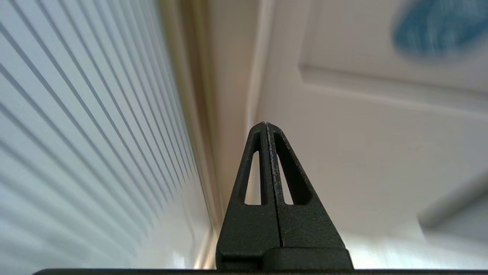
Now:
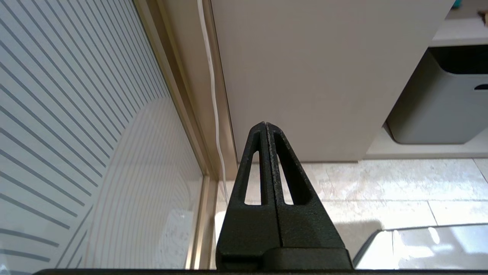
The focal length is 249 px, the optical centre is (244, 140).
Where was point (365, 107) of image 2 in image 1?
[401, 201]
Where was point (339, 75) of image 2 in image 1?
[381, 171]
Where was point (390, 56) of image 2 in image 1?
[445, 166]
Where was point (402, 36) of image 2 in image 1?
[464, 153]
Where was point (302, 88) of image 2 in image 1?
[336, 174]
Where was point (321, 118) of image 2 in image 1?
[350, 201]
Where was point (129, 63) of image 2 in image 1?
[154, 172]
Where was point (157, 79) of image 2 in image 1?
[183, 168]
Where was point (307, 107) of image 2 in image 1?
[337, 189]
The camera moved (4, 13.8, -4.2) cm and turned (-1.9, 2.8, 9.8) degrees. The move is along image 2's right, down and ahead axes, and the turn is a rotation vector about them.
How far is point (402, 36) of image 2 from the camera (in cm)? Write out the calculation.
In image 1: (464, 153)
Lens distortion: small
With the camera's turn undone = (464, 153) rotated by (1.9, -2.8, -9.8) degrees = (442, 109)
Parallax in y = 109 − 36 = 73 px
Pixels from centre = 109 − 140 = -31 px
Depth = (focal length × move down − pixels from centre × move ahead) ÷ parallax = (249 × 13.8 − (-31) × (-4.2)) ÷ 73 = (3436.2 − 130.2) ÷ 73 = 3306 ÷ 73 = 45.3 cm
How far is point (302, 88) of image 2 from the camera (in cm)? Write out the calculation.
In image 1: (336, 174)
Lens distortion: small
With the camera's turn undone = (336, 174) rotated by (1.9, -2.8, -9.8) degrees = (326, 150)
Parallax in y = 150 − 88 = 62 px
Pixels from centre = 150 − 140 = 10 px
Depth = (focal length × move down − pixels from centre × move ahead) ÷ parallax = (249 × 13.8 − 10 × (-4.2)) ÷ 62 = (3436.2 − (-42)) ÷ 62 = 3478.2 ÷ 62 = 56.1 cm
